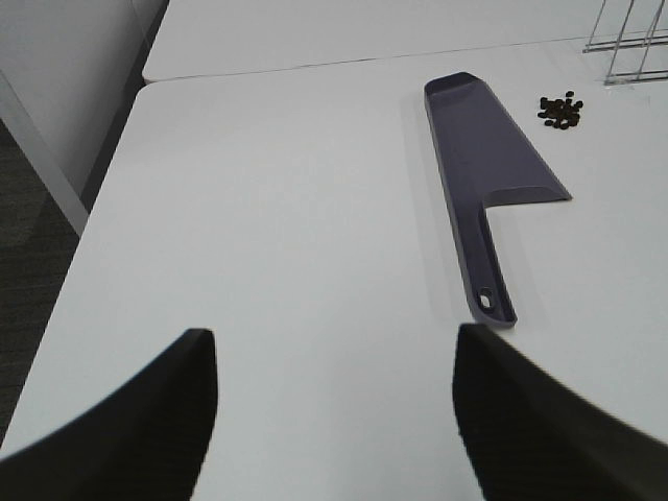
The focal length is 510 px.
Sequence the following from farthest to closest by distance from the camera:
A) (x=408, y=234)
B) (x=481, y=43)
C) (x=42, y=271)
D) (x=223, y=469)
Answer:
(x=42, y=271), (x=481, y=43), (x=408, y=234), (x=223, y=469)

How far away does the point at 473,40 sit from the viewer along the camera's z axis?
2.211 ft

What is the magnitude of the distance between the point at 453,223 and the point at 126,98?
51.7 centimetres

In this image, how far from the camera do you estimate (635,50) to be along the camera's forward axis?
2.076 feet

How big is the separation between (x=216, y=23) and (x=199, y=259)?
43.3 cm

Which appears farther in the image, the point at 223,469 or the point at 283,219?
the point at 283,219

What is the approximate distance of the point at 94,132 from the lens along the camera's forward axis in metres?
0.64

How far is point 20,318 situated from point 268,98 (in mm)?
1081

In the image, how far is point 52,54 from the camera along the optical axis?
562 mm

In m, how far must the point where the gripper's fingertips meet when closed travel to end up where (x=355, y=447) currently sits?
0.26

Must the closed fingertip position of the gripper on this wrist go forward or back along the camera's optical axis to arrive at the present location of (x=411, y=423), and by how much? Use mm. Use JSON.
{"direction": "forward", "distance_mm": 238}

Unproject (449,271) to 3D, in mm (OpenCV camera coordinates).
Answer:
(100, 38, 440)

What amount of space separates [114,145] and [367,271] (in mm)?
425

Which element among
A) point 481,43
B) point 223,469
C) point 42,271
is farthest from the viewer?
point 42,271

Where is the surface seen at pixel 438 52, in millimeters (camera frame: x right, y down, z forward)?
(136, -223, 659)

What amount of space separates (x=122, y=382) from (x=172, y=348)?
331 mm

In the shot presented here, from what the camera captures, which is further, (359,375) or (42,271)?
(42,271)

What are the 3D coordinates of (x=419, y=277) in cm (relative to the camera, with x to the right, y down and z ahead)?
(7.4, 4.2, 43.9)

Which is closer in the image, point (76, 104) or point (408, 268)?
point (408, 268)

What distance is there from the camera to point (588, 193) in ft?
1.60

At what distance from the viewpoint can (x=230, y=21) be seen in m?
0.75

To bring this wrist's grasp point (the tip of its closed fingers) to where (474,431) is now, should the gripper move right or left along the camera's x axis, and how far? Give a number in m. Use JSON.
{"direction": "right", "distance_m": 0.029}

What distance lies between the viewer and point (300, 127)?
58.2cm

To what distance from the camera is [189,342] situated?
0.349 feet

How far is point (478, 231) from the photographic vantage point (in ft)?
1.53

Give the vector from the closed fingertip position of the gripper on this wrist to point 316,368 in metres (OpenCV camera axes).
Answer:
(-0.012, 0.075, 0.270)

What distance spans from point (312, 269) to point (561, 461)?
15.10 inches
